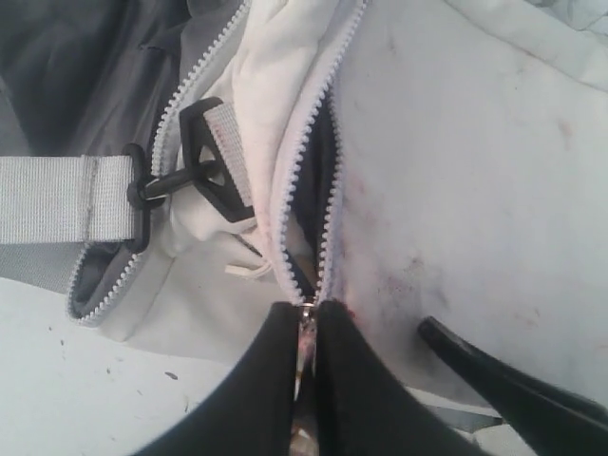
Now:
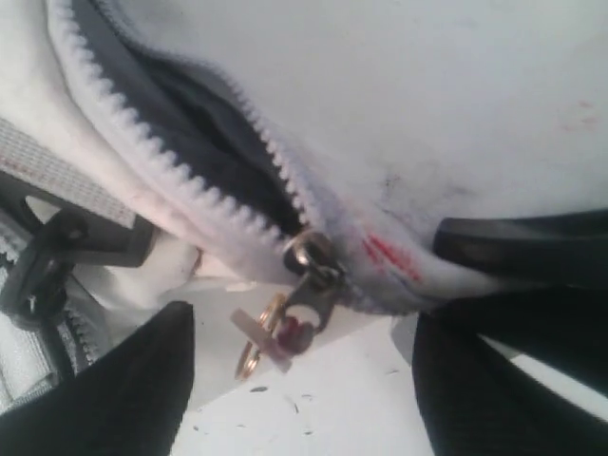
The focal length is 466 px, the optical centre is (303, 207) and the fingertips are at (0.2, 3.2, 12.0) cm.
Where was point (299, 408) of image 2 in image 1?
[188, 410]
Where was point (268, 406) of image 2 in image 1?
[164, 392]
